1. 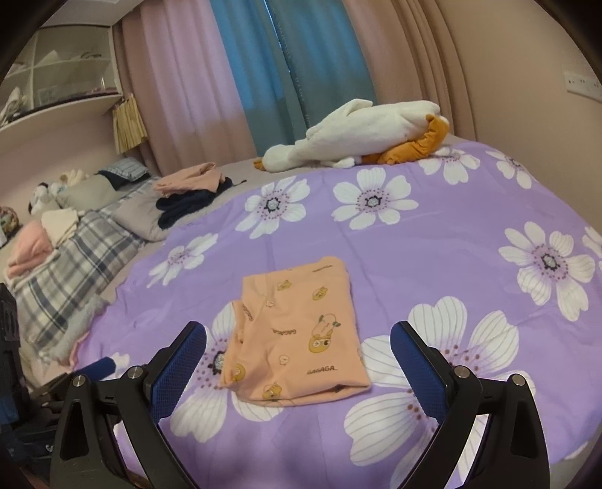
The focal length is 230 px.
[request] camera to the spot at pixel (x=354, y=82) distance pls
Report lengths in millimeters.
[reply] Around 1069 millimeters.
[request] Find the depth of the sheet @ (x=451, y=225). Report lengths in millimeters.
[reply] Around 414 millimeters.
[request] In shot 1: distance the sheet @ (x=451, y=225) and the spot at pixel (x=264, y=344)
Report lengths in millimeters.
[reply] Around 429 millimeters.
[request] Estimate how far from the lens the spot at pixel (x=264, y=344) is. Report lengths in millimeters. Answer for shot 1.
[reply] Around 273 millimeters.
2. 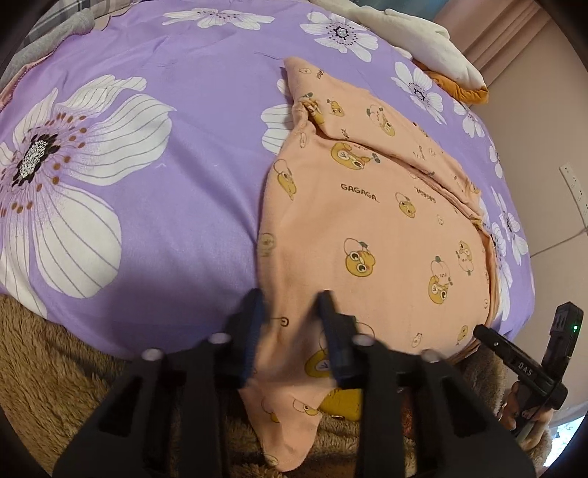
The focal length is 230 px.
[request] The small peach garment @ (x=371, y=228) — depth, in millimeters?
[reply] Around 151 millimeters.
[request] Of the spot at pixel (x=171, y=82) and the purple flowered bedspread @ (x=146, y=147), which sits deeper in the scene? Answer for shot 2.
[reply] The spot at pixel (x=171, y=82).
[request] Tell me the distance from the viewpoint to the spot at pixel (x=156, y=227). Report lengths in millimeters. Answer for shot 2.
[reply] Around 100 millimeters.
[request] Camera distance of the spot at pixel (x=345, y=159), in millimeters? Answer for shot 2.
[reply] Around 176 millimeters.
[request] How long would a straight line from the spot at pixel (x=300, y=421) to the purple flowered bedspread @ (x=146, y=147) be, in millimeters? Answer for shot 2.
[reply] Around 201 millimeters.
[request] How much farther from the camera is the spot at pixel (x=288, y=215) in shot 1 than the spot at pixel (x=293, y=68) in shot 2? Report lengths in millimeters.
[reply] 454 millimeters.
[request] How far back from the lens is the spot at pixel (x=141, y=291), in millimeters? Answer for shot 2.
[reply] Around 89 millimeters.
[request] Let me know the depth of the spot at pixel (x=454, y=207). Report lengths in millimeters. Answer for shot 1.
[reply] Around 463 millimeters.
